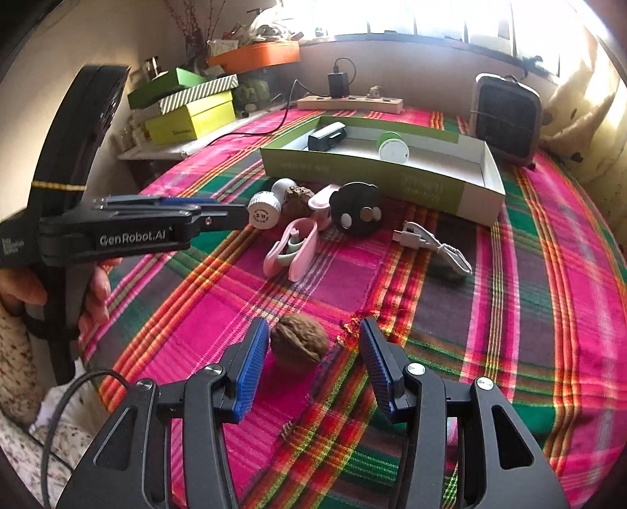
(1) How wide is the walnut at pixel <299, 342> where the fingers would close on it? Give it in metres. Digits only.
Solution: 0.027
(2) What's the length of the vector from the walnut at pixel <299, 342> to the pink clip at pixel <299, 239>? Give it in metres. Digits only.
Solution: 0.082
